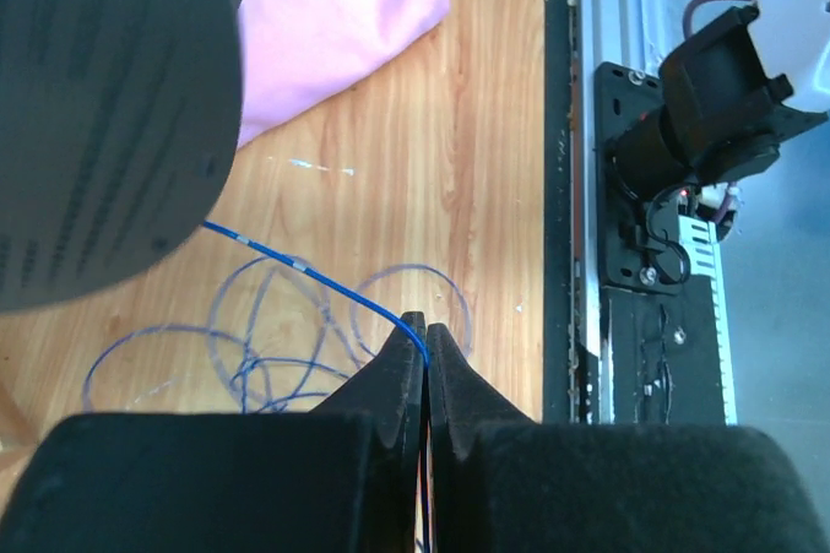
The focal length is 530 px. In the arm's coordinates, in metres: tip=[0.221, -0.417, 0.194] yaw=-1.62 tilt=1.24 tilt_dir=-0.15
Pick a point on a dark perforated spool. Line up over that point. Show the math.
Dark perforated spool: pixel (70, 87)
Spot straight below the gripper: (343, 395)
Offset right in the picture ≈ -0.071 m
Offset up in the picture ≈ 0.013 m
Picture right, in the arm's axes = (cos(yaw), sin(yaw)) = (cos(-1.62), sin(-1.62)) = (-0.049, -0.999)
Picture up, in the arm's axes = (-sin(yaw), cos(yaw)) = (0.999, -0.049)
Move = offset right × picture right + offset up × picture up = -0.071 × (-0.049, -0.999) + 0.013 × (0.999, -0.049) = (0.016, 0.070) m
Goal = tip + move = (0.221, -0.417) + (0.016, 0.070) = (0.237, -0.347) m
Distance to move = √(0.016² + 0.070²) = 0.072 m
Already lined up (within 0.02 m)? 0.072 ≥ 0.02, so no
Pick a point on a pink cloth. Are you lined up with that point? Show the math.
Pink cloth: pixel (330, 16)
Spot straight below the gripper: (343, 395)
Offset right in the picture ≈ -0.032 m
Offset up in the picture ≈ 0.244 m
Picture right, in the arm's axes = (cos(yaw), sin(yaw)) = (cos(-1.62), sin(-1.62)) = (-0.049, -0.999)
Picture up, in the arm's axes = (-sin(yaw), cos(yaw)) = (0.999, -0.049)
Move = offset right × picture right + offset up × picture up = -0.032 × (-0.049, -0.999) + 0.244 × (0.999, -0.049) = (0.245, 0.020) m
Goal = tip + move = (0.221, -0.417) + (0.245, 0.020) = (0.466, -0.397) m
Distance to move = √(0.245² + 0.020²) = 0.246 m
Lined up (within 0.02 m)? 0.246 ≥ 0.02, so no
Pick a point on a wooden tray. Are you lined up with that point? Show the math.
Wooden tray: pixel (1, 433)
Spot straight below the gripper: (343, 395)
Offset right in the picture ≈ -0.151 m
Offset up in the picture ≈ -0.028 m
Picture right, in the arm's axes = (cos(yaw), sin(yaw)) = (cos(-1.62), sin(-1.62)) = (-0.049, -0.999)
Picture up, in the arm's axes = (-sin(yaw), cos(yaw)) = (0.999, -0.049)
Move = offset right × picture right + offset up × picture up = -0.151 × (-0.049, -0.999) + (-0.028) × (0.999, -0.049) = (-0.021, 0.152) m
Goal = tip + move = (0.221, -0.417) + (-0.021, 0.152) = (0.200, -0.265) m
Distance to move = √((-0.021)² + 0.152²) = 0.153 m
Lined up (within 0.02 m)? 0.153 ≥ 0.02, so no
